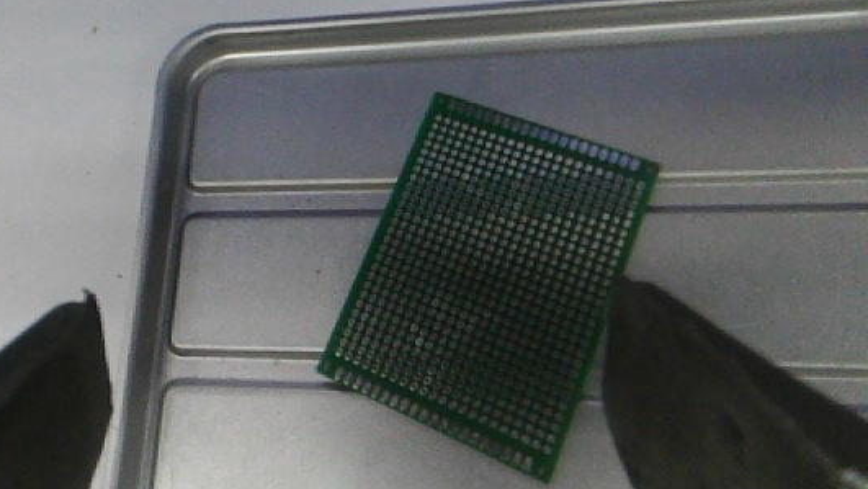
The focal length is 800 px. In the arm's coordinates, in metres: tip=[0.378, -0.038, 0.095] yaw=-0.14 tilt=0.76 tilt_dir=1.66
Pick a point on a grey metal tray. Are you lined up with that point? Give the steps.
Grey metal tray: pixel (285, 126)
Where the gripper would land if lowered vertically: (438, 391)
Offset right in the image ≈ -0.040 m
Offset up in the image ≈ 0.073 m
Image right, in the arm's axes = (cos(yaw), sin(yaw)) = (cos(-0.14), sin(-0.14)) = (0.990, -0.140)
Image up, in the arm's axes = (-sin(yaw), cos(yaw)) = (0.140, 0.990)
Move = offset right · image right + offset up · image up = -0.040 · (0.990, -0.140) + 0.073 · (0.140, 0.990) = (-0.029, 0.078) m
Goal = tip + move = (0.378, -0.038) + (-0.029, 0.078) = (0.349, 0.040) m
Length of the move = √((-0.029)² + 0.078²) = 0.083 m
Lined up (within 0.02 m)? 0.083 ≥ 0.02, so no
